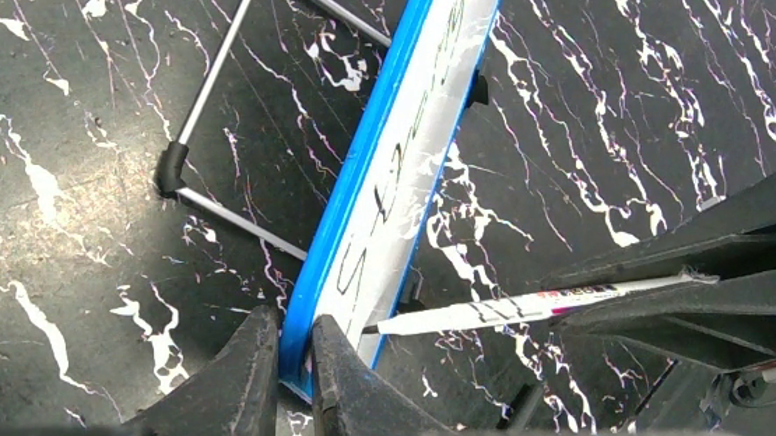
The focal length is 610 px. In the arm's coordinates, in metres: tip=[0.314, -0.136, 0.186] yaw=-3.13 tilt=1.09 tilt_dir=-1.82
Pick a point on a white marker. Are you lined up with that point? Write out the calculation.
White marker: at (529, 306)
Going straight down, the gripper lands at: (144, 330)
Gap right in the image ~ 0.113 m
Gap up in the image ~ 0.008 m
Image right, in the arm's axes = (cos(yaw), sin(yaw)) = (cos(-3.13), sin(-3.13)) = (-1.000, -0.012)
Image up, in the arm's axes = (-sin(yaw), cos(yaw)) = (0.012, -1.000)
Move = gap right * image right + gap up * image up = 0.113 * (-1.000, -0.012) + 0.008 * (0.012, -1.000) = (-0.113, -0.009) m
Target = tip + move = (0.314, -0.136) + (-0.113, -0.009) = (0.201, -0.145) m
Distance to move = sqrt((-0.113)**2 + (-0.009)**2) = 0.113 m
Lined up (within 0.02 m)? 0.113 >= 0.02, so no
